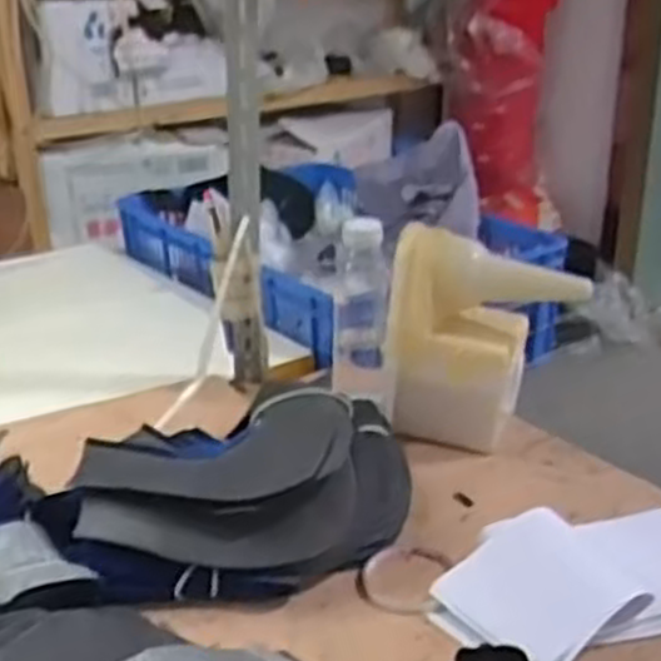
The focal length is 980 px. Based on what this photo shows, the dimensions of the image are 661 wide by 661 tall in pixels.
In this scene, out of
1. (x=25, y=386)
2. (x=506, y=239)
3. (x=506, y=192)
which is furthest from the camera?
(x=506, y=192)

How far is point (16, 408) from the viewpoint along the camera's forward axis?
103.4 centimetres

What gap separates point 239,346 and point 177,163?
1452 mm

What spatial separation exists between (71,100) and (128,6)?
0.810ft

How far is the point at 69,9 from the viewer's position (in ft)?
7.47

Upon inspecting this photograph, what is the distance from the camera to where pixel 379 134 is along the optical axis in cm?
281.8

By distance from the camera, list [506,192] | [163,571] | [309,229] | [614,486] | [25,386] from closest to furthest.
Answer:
[163,571] < [614,486] < [25,386] < [309,229] < [506,192]

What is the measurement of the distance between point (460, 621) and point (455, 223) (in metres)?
0.81

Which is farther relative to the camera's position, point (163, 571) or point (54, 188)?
point (54, 188)

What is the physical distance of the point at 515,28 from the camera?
2781mm

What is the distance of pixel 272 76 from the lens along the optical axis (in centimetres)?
261.9

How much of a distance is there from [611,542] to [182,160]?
1816 millimetres

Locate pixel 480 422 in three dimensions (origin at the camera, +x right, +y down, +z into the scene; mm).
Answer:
(146, 89, 944)

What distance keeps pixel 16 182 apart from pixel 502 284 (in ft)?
5.22

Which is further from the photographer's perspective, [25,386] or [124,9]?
[124,9]

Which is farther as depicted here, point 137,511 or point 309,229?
point 309,229

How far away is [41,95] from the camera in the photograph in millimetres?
2235

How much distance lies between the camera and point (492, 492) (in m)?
0.88

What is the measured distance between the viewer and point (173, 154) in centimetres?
240.6

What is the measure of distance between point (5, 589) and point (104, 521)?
0.329 feet

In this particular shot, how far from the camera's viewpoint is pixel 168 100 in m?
2.38

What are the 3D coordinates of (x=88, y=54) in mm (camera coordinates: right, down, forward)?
(-544, -619, 2305)

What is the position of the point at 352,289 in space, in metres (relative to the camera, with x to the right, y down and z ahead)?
(0.023, -0.042, 1.021)
